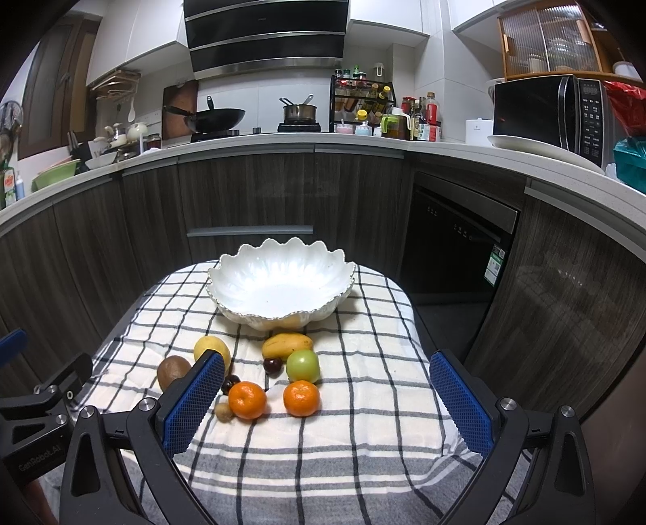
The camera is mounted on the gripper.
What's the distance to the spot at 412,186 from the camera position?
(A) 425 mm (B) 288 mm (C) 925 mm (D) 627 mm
C

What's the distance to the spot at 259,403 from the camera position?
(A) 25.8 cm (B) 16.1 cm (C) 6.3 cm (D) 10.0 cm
A

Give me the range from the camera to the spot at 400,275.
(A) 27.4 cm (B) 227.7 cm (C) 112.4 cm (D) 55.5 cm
C

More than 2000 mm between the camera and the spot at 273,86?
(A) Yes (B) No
B

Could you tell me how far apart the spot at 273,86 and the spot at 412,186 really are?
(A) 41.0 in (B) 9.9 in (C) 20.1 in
A

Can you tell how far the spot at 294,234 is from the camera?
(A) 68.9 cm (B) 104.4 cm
B

